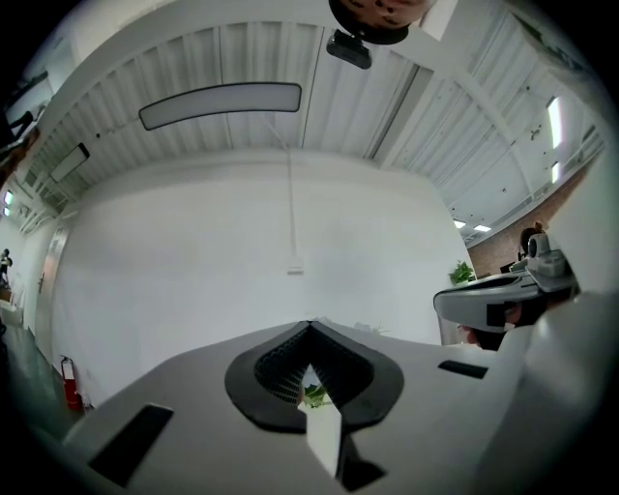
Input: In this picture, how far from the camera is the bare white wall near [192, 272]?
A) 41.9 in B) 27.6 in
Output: B) 27.6 in
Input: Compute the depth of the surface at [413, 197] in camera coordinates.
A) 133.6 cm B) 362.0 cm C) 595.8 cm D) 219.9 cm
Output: A) 133.6 cm
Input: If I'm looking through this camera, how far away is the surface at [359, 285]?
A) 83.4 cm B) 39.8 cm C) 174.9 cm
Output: A) 83.4 cm
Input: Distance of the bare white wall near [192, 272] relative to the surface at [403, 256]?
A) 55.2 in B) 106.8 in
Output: A) 55.2 in
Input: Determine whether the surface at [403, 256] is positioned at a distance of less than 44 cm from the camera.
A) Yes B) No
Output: B) No
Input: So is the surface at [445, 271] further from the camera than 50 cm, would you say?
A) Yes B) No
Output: A) Yes
